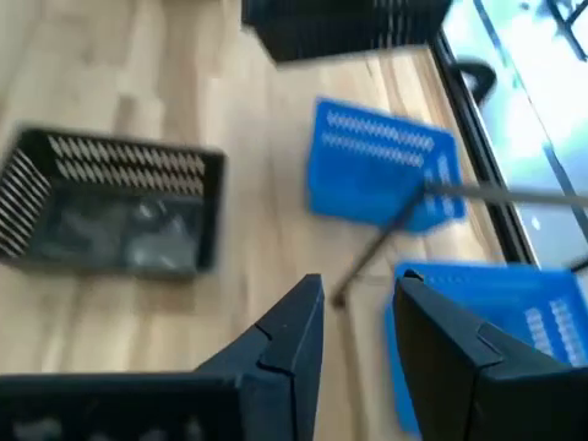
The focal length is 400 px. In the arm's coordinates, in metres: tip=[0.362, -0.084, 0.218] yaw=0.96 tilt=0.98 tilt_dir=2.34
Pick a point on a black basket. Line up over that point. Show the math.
Black basket: pixel (102, 203)
Going straight down, the gripper lands at: (254, 414)
Offset right in the picture ≈ -0.147 m
Offset up in the picture ≈ 0.156 m
Picture right, in the arm's axes = (cos(yaw), sin(yaw)) = (cos(0.96), sin(0.96)) = (0.574, 0.819)
Picture up, in the arm's axes = (-sin(yaw), cos(yaw)) = (-0.819, 0.574)
Move = offset right × picture right + offset up × picture up = -0.147 × (0.574, 0.819) + 0.156 × (-0.819, 0.574) = (-0.212, -0.031) m
New position = tip + move = (0.362, -0.084) + (-0.212, -0.031) = (0.150, -0.115) m
Distance to move = √((-0.212)² + (-0.031)²) = 0.214 m
Lined up before moving (within 0.02 m)? 0.214 ≥ 0.02, so no
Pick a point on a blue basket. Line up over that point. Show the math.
Blue basket: pixel (377, 152)
Going straight down, the gripper lands at: (254, 414)
Offset right in the picture ≈ 0.108 m
Offset up in the picture ≈ 0.268 m
Picture right, in the arm's axes = (cos(yaw), sin(yaw)) = (cos(0.96), sin(0.96)) = (0.574, 0.819)
Picture up, in the arm's axes = (-sin(yaw), cos(yaw)) = (-0.819, 0.574)
Move = offset right × picture right + offset up × picture up = 0.108 × (0.574, 0.819) + 0.268 × (-0.819, 0.574) = (-0.158, 0.242) m
New position = tip + move = (0.362, -0.084) + (-0.158, 0.242) = (0.204, 0.158) m
Distance to move = √((-0.158)² + 0.242²) = 0.289 m
Lined up before moving (within 0.02 m)? 0.289 ≥ 0.02, so no
